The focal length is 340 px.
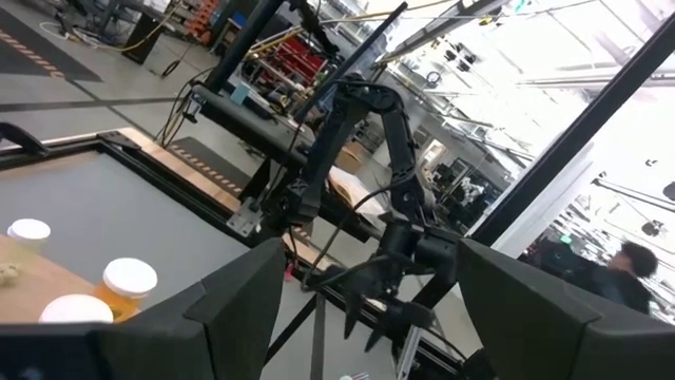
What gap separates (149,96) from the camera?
325.4 centimetres

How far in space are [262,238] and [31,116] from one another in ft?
6.92

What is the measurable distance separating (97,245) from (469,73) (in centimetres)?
473.6

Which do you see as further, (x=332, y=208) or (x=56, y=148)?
(x=332, y=208)

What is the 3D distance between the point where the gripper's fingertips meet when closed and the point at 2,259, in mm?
353

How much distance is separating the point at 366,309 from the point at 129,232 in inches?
18.74

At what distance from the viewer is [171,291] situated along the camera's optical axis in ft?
1.51

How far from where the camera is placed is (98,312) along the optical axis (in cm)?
25.4

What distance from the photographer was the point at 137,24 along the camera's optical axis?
3.76 metres

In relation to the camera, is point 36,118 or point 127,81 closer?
point 36,118

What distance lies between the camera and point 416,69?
14.981 ft

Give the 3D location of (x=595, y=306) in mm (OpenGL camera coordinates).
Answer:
(48, -21, -63)

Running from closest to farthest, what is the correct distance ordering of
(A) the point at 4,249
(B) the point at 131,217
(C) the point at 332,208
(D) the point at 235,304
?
(D) the point at 235,304 → (A) the point at 4,249 → (B) the point at 131,217 → (C) the point at 332,208

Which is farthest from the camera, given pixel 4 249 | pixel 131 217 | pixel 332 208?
pixel 332 208

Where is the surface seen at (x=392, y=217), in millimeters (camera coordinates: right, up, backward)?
(86, -41, -563)

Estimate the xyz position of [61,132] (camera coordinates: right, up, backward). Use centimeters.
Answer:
(-166.0, 36.2, -200.8)

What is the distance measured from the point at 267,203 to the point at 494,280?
73.0 cm

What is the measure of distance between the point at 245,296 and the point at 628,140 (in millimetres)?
4446

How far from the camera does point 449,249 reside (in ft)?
1.72

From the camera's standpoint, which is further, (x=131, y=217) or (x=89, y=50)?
(x=89, y=50)

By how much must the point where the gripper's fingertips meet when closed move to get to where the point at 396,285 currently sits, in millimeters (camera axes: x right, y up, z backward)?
(77, -126, -427)

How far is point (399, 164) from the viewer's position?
1.924 feet

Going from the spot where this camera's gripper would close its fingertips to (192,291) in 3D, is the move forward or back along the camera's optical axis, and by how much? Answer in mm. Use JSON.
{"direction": "back", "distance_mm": 39}

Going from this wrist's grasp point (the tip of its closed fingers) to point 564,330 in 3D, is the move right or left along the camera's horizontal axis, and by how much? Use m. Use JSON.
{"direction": "right", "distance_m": 0.031}

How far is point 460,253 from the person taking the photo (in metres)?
0.10

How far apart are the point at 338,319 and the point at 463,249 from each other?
0.61 meters

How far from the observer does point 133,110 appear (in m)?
2.83
